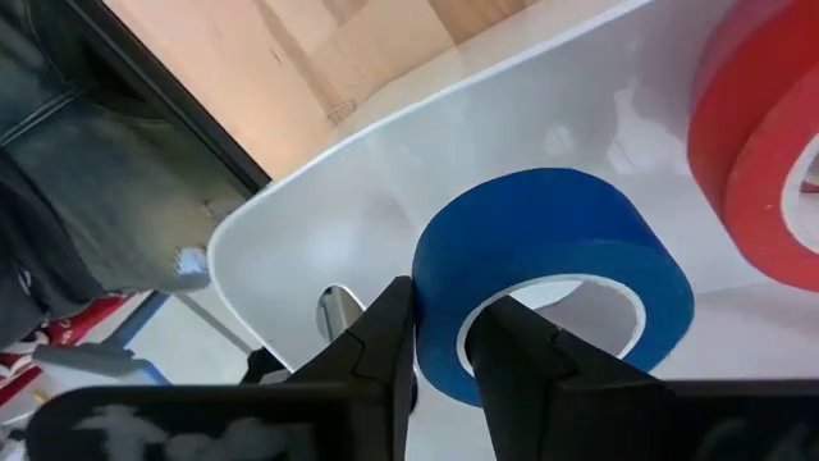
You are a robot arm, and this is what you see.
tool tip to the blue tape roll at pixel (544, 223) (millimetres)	35
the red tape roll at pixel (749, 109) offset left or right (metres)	right by 0.054
